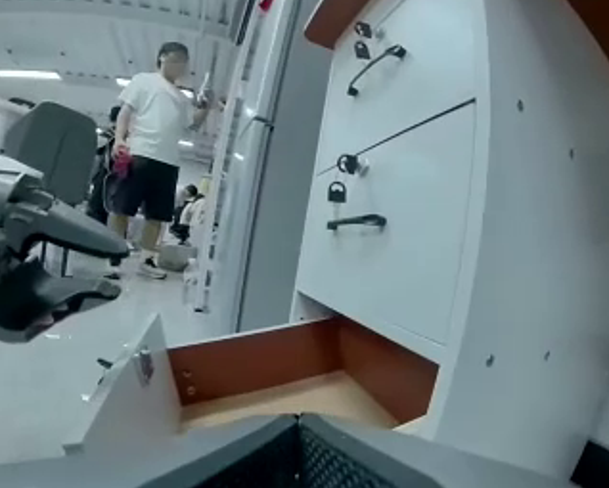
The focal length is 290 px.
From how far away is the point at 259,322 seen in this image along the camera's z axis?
771mm

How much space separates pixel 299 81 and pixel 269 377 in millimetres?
786

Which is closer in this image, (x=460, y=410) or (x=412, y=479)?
(x=412, y=479)

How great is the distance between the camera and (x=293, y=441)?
0.09 meters

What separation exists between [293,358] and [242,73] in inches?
51.79

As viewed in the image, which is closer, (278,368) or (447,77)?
(447,77)

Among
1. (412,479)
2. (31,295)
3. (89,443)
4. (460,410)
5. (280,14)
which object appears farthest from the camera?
(280,14)

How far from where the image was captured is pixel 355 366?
40.7cm

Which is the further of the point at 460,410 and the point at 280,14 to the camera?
the point at 280,14

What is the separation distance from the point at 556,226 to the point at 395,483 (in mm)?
242

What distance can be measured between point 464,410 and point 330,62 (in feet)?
3.13

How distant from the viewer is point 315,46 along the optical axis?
0.81 meters

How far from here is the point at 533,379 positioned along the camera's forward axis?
0.631 feet

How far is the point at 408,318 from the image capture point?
0.21 metres

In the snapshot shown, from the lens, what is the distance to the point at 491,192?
164 mm

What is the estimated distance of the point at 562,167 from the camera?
19.9cm

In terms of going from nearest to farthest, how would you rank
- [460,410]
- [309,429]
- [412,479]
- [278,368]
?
[412,479] < [309,429] < [460,410] < [278,368]

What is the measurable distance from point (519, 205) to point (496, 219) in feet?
0.10

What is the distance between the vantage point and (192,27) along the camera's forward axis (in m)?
2.73

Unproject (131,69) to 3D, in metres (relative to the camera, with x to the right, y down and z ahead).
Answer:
(-2.480, -2.574, 3.535)

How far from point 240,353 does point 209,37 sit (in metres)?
3.63

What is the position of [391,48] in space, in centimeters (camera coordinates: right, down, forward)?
(9.0, -20.5, 27.0)

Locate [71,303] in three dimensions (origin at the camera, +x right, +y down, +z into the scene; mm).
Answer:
(-204, 49, 209)
